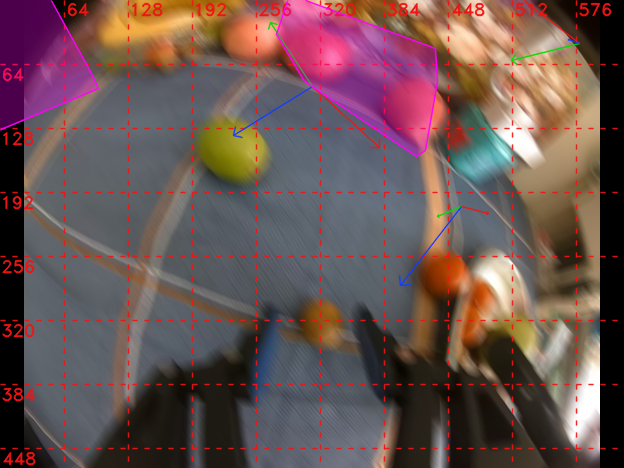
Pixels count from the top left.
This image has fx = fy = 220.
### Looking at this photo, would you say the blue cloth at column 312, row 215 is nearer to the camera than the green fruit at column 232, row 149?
No.

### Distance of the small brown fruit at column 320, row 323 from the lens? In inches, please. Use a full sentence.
From where the picture was taken, the small brown fruit at column 320, row 323 is about 5 in away.

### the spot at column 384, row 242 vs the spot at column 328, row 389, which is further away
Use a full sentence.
In this photo, of the spot at column 384, row 242 and the spot at column 328, row 389, the more distant one is the spot at column 384, row 242.

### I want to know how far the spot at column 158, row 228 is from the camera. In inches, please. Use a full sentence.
The depth of the spot at column 158, row 228 is 4 in.

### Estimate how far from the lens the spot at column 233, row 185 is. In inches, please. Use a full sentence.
The spot at column 233, row 185 is at a depth of 5 in.

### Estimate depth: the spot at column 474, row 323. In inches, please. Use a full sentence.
The distance between the lens and the spot at column 474, row 323 is 6 in.

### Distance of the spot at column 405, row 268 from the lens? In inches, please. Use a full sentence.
The camera sees the spot at column 405, row 268 at a depth of 6 in.

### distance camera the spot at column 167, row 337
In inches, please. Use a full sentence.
The distance from the camera to the spot at column 167, row 337 is 4 in.

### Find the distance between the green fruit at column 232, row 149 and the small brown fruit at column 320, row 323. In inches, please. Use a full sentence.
The green fruit at column 232, row 149 and the small brown fruit at column 320, row 323 sit about 4 in from each other.

